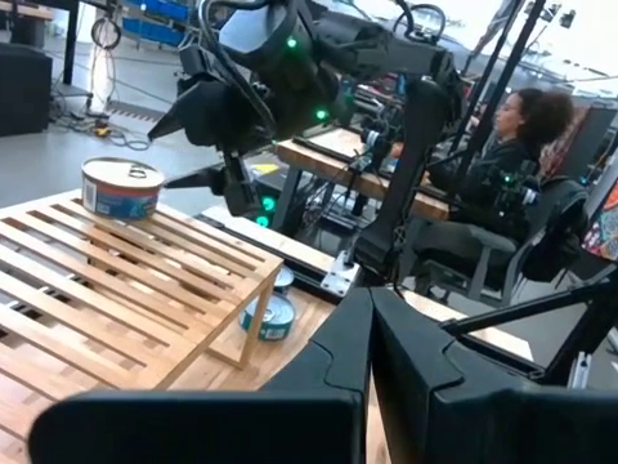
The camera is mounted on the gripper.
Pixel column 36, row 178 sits 271.1cm from the camera.
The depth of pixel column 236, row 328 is 64.2cm.
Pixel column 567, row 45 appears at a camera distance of 455.8cm.
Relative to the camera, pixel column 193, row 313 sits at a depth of 38.0cm.
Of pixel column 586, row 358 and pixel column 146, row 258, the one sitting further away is pixel column 586, row 358.
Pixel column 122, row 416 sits 3.6cm from the camera.
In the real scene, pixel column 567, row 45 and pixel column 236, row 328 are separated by 545.9cm, point to point.
